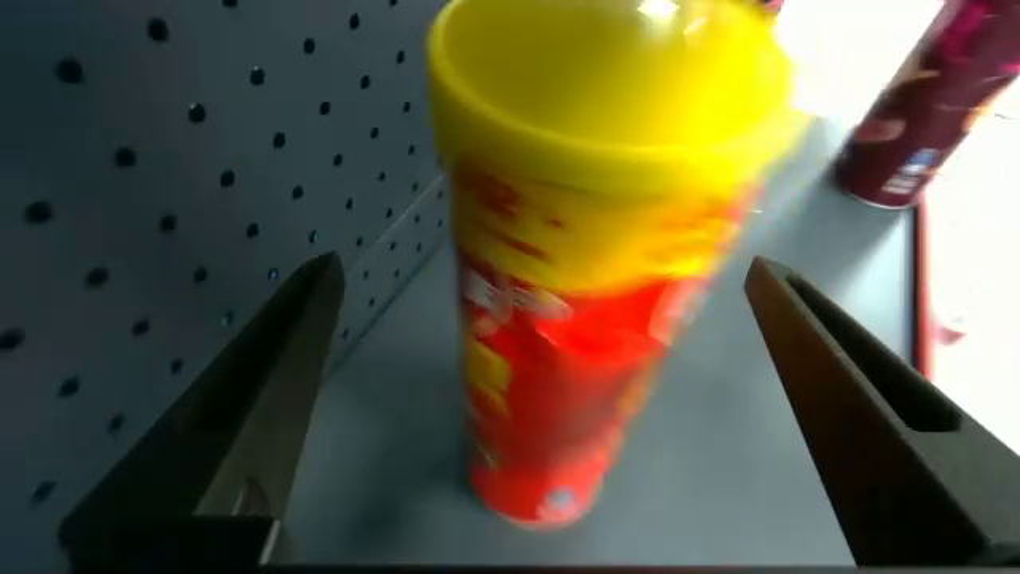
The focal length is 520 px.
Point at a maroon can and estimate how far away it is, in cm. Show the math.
Pixel: (923, 110)
Endpoints: (897, 72), (971, 124)
Size in the image = √((971 − 897)² + (124 − 72)²) = 90 px
Real size ≈ 5.5 cm
Distance from the camera = focal length × real size / size in the image = 520 × 5.5 / 90 = 31.8 cm
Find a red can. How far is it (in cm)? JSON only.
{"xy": [592, 319], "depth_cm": 11.8}
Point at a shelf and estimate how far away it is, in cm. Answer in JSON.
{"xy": [702, 447], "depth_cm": 26.0}
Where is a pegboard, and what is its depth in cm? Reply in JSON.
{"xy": [142, 160], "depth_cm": 15.3}
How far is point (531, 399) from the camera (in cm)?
14.9
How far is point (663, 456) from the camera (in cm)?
25.7
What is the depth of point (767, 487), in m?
0.247
